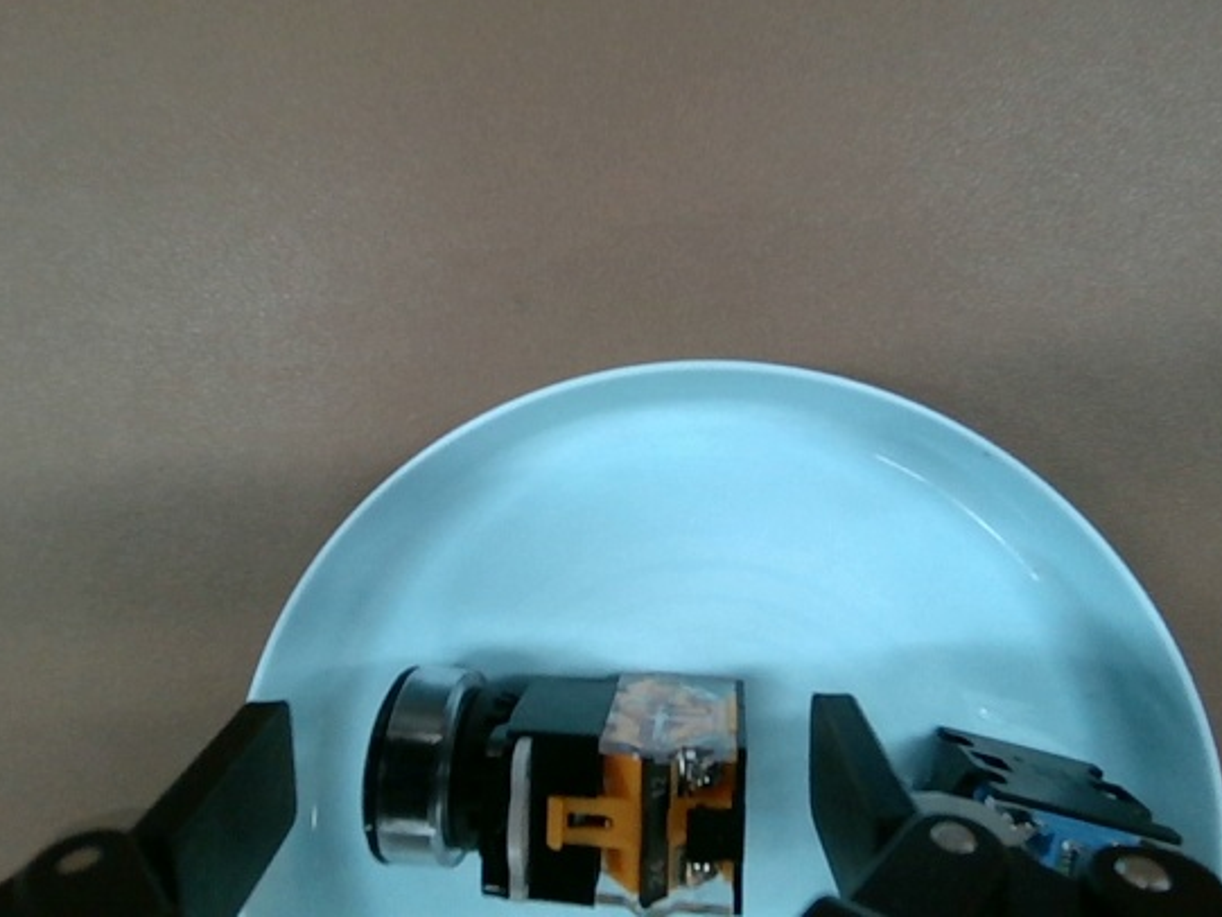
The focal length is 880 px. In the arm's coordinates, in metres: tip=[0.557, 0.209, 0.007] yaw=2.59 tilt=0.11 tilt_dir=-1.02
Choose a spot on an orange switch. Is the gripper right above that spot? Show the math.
Orange switch: at (620, 821)
Going straight down, the gripper lands at: (557, 715)
Offset right in the picture: about 0.014 m
Offset up in the picture: about -0.009 m
Picture right, in the arm's axes = (cos(yaw), sin(yaw)) = (cos(2.59), sin(2.59)) = (-0.852, 0.524)
Picture up, in the arm's axes = (-sin(yaw), cos(yaw)) = (-0.524, -0.852)
Move = offset right * picture right + offset up * picture up = 0.014 * (-0.852, 0.524) + (-0.009) * (-0.524, -0.852) = (-0.007, 0.015) m
Goal = tip + move = (0.557, 0.209) + (-0.007, 0.015) = (0.550, 0.224) m
Length of the move = sqrt((-0.007)^2 + 0.015^2) = 0.017 m
Lined up (within 0.02 m)? 0.017 < 0.02, so yes
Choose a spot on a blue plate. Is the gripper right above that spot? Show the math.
Blue plate: at (787, 488)
Going straight down, the gripper lands at: (557, 715)
Offset right in the picture: about 0.044 m
Offset up in the picture: about 0.040 m
Picture right, in the arm's axes = (cos(yaw), sin(yaw)) = (cos(2.59), sin(2.59)) = (-0.852, 0.524)
Picture up, in the arm's axes = (-sin(yaw), cos(yaw)) = (-0.524, -0.852)
Move = offset right * picture right + offset up * picture up = 0.044 * (-0.852, 0.524) + 0.040 * (-0.524, -0.852) = (-0.058, -0.011) m
Goal = tip + move = (0.557, 0.209) + (-0.058, -0.011) = (0.499, 0.198) m
Length of the move = sqrt((-0.058)^2 + (-0.011)^2) = 0.059 m
Lined up (within 0.02 m)? 0.059 >= 0.02, so no
